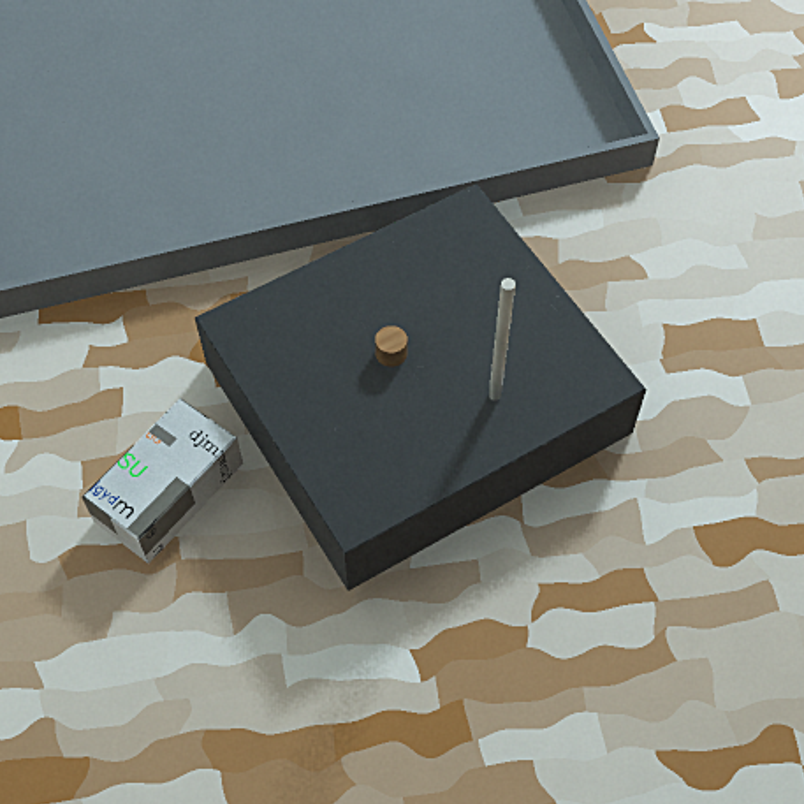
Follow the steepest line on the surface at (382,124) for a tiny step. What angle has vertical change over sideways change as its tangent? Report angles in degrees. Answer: 0 degrees
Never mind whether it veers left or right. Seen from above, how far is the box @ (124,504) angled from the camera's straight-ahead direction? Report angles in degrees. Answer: 38 degrees
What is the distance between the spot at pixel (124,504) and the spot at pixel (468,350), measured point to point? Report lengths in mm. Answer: 135 millimeters
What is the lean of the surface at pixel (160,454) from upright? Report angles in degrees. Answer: 90 degrees
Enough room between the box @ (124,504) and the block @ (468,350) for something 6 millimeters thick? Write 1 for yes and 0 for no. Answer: 1
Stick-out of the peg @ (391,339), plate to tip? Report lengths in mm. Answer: 9 millimeters
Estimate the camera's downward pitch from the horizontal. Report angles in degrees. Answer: 59 degrees
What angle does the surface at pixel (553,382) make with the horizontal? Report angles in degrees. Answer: 0 degrees
